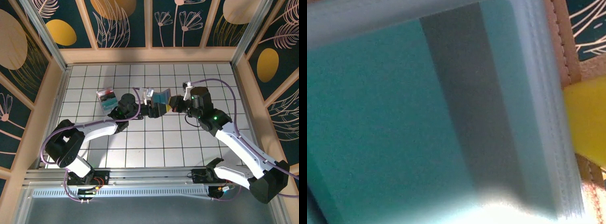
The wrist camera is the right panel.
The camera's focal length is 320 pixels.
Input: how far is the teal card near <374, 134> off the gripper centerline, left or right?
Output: Left by 2.7 cm
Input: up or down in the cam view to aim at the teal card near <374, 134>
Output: Up
